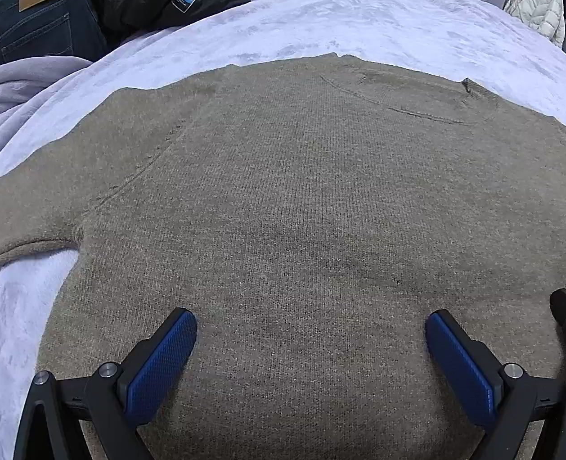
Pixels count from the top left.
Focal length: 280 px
**Question:** Please report the distance between the lens and the spot at x=512, y=152. (in inches)
**Answer:** 5.8 in

**Question:** Depth estimate for the spot at x=109, y=313, please. (in inches)
**Answer:** 4.1 in

**Question:** I'd like the distance from the camera to the spot at x=499, y=317. (in inches)
**Answer:** 3.7 in

**Question:** closer to camera: the spot at x=229, y=142 or the spot at x=115, y=261?
**Answer:** The spot at x=115, y=261

**Question:** depth check: the spot at x=459, y=386 vs the spot at x=286, y=321, which is farther
**Answer:** The spot at x=286, y=321

**Question:** Give me the direct distance from the spot at x=109, y=313 to the spot at x=115, y=261. (in inches)
**Answer:** 1.1 in

